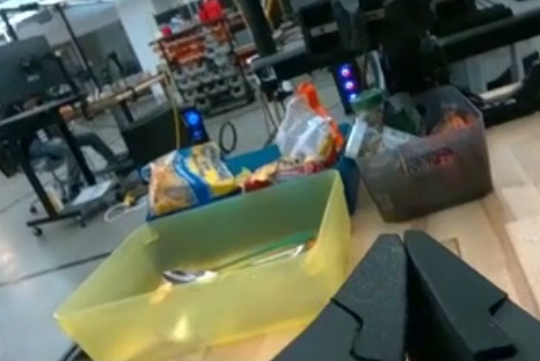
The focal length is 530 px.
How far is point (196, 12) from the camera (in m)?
5.10
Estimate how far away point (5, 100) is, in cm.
389.7
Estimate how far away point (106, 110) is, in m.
4.91
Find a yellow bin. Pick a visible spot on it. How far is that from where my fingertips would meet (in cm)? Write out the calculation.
Where the fingertips would meet: at (399, 254), depth ≈ 11.0 cm
Yellow bin: at (137, 320), depth ≈ 44.5 cm
Ahead = object depth - fingertip depth = 44.5 - 11.0 = 33.5 cm
Right of the fingertips ≈ -19.0 cm
Down from the fingertips ≈ 11.6 cm
Straight-line distance = √(ahead² + right² + down²) = √(33.5² + (-19.0)² + 11.6²) = 40.2 cm
